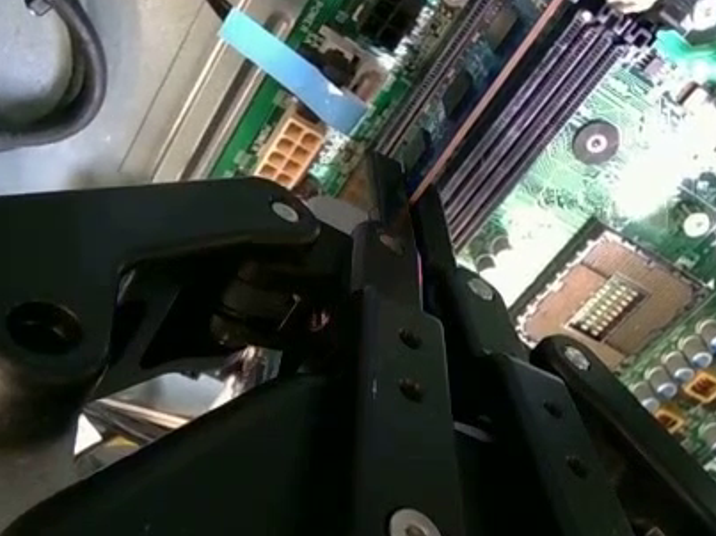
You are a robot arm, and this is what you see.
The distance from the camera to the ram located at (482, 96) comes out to 16.2 centimeters.
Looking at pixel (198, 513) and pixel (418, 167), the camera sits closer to pixel (198, 513).
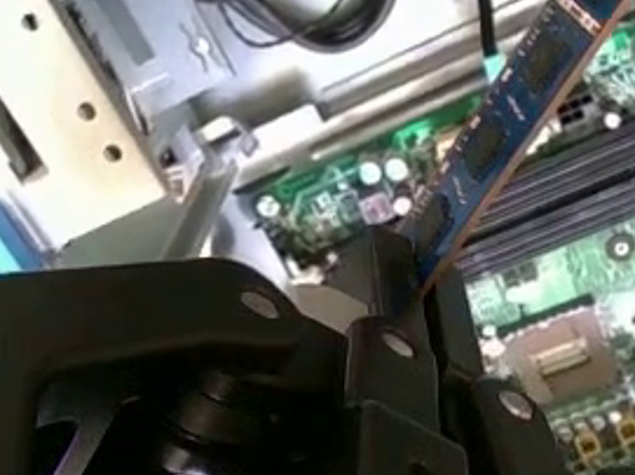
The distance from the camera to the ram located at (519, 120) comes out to 13.7 centimeters.
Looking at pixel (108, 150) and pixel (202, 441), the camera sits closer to pixel (202, 441).
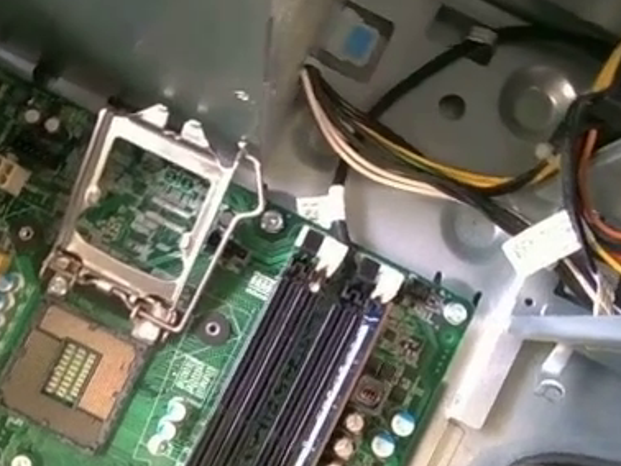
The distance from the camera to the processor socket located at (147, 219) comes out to 22.8 centimeters.
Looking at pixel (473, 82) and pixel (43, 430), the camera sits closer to pixel (43, 430).
